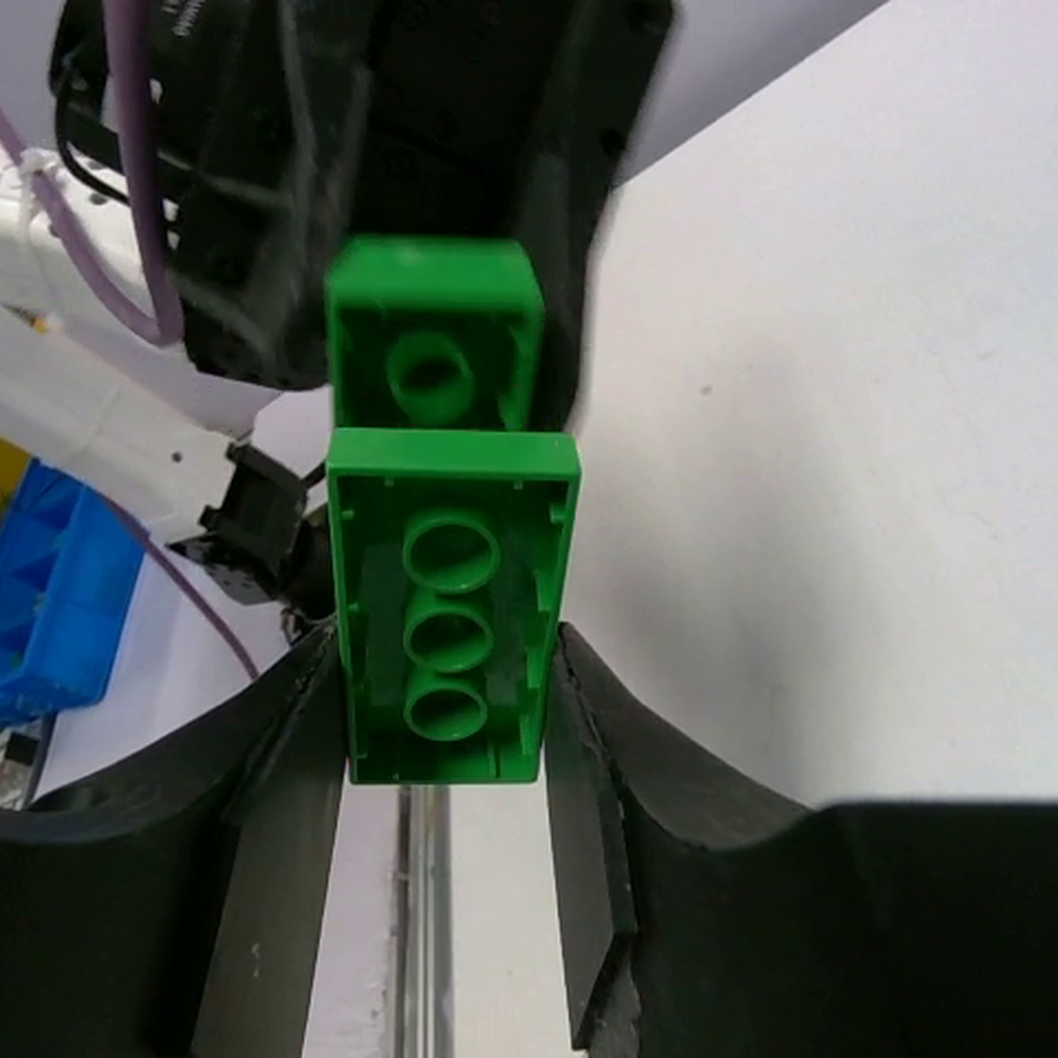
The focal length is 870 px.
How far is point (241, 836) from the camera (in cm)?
7.6
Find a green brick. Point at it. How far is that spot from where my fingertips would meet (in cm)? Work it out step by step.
Where the fingertips would meet: pixel (451, 638), depth ≈ 14.9 cm
Green brick: pixel (450, 519), depth ≈ 11.1 cm
Ahead = object depth - fingertip depth = 11.1 - 14.9 = -3.8 cm
Right of the fingertips ≈ 0.2 cm
Down from the fingertips ≈ -2.0 cm
Total distance = sqrt(ahead^2 + right^2 + down^2) = sqrt((-3.8)^2 + 0.2^2 + (-2.0)^2) = 4.3 cm
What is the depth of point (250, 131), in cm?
17.9
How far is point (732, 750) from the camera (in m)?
0.405
